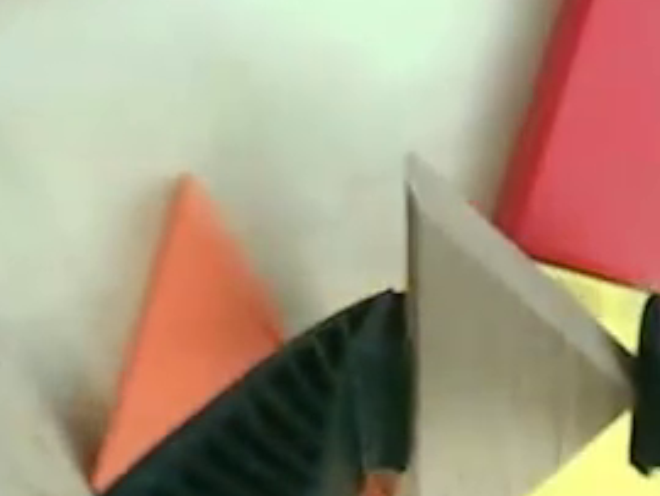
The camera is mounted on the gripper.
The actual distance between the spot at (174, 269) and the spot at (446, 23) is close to 4.1 cm.
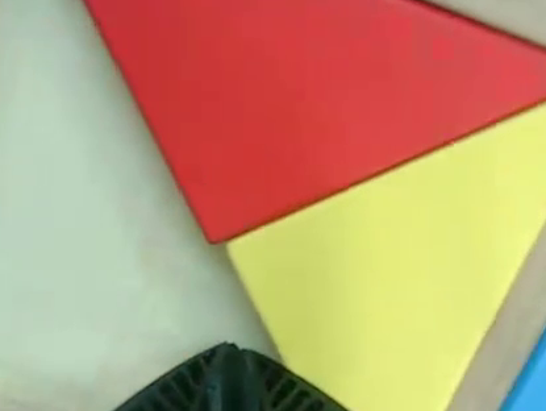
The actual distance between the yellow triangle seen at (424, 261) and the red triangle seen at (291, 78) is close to 4.4 cm.
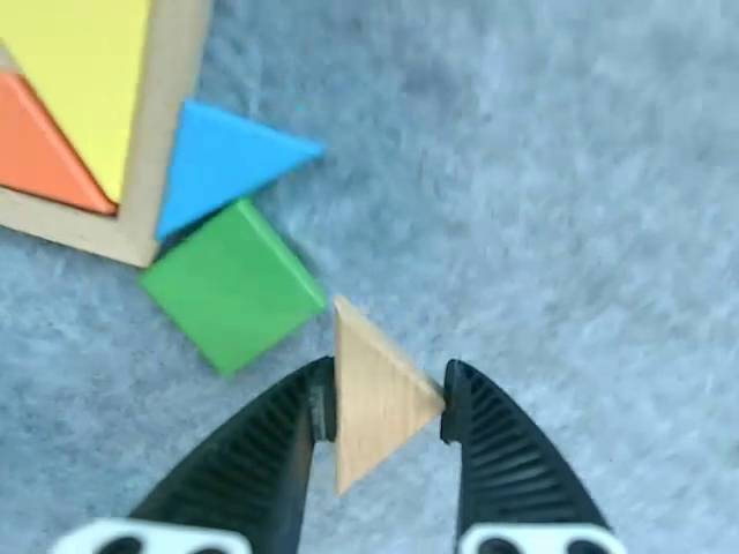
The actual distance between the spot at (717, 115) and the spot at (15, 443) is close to 21.9 cm.
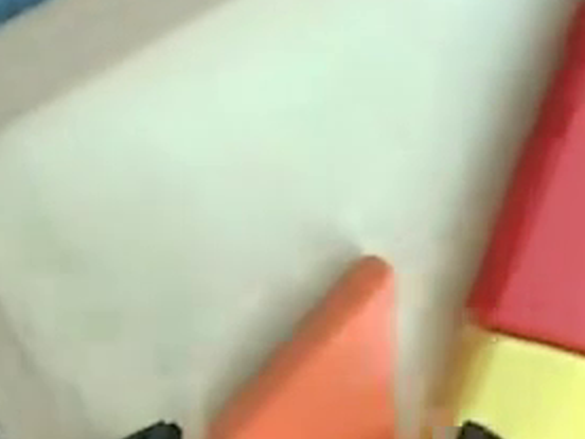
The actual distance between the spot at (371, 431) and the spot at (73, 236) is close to 4.8 cm.
